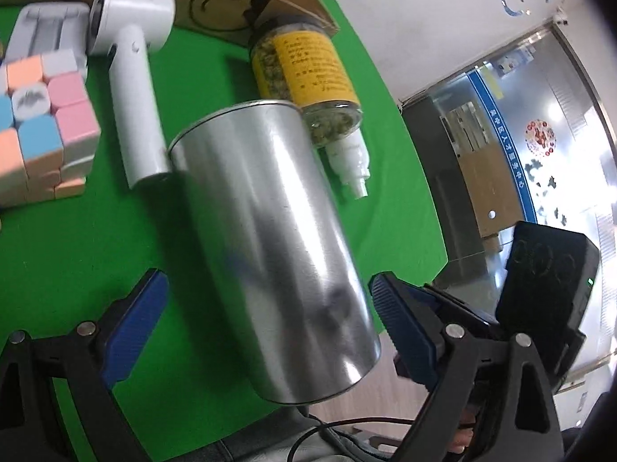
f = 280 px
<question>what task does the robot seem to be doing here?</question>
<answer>picking up a silver can</answer>
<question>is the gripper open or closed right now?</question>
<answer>It's open, with the jaws spread apart.</answer>
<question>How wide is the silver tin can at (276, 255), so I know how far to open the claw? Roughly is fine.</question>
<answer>8cm</answer>
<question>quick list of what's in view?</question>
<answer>metal cylinder, pastel puzzle cube, yellow-labelled jar, small white bottle, white handheld thing, green table surface, gripper jaws</answer>
